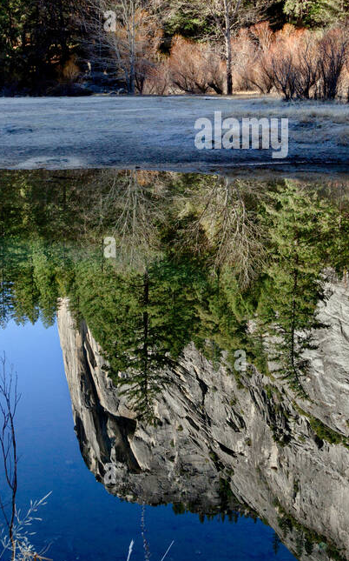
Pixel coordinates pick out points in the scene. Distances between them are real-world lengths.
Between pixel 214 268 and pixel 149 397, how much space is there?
2.82m

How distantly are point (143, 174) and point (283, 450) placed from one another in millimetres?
10349

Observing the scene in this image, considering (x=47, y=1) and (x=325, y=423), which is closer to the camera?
(x=325, y=423)

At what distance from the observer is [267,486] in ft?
11.6

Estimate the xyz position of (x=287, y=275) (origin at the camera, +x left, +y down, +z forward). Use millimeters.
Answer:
(-1099, -55, 6697)

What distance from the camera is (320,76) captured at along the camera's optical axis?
20690 mm

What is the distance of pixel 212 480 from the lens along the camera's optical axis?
143 inches

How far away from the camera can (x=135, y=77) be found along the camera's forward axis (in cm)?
3308

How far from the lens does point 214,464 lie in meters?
3.72

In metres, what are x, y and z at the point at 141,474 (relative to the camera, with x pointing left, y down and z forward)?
(0.16, 0.96, 3.74)

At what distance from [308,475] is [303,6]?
39155 mm

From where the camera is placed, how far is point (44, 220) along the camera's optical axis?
30.4 ft

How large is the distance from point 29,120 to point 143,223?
10.8m

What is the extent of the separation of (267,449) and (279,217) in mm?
5770

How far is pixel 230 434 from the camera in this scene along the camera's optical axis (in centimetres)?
396

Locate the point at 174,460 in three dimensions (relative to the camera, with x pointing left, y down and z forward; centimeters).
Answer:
(-1, 92, 380)

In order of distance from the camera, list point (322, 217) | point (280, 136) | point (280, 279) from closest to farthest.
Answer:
1. point (280, 279)
2. point (322, 217)
3. point (280, 136)

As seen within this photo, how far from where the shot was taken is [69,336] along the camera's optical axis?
5437mm

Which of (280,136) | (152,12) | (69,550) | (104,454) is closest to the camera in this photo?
(69,550)

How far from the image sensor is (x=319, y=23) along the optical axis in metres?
37.4

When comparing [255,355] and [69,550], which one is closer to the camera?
[69,550]

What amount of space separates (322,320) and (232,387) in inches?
57.2

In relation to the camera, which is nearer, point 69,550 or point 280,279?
point 69,550
